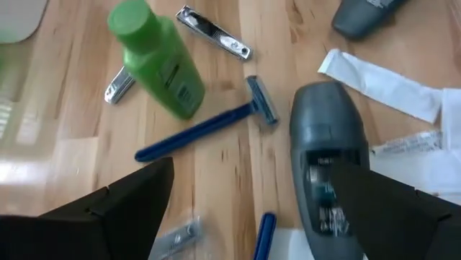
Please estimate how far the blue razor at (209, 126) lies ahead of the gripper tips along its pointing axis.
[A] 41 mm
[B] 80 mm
[B] 80 mm
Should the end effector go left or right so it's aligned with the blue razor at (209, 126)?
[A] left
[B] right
[A] left
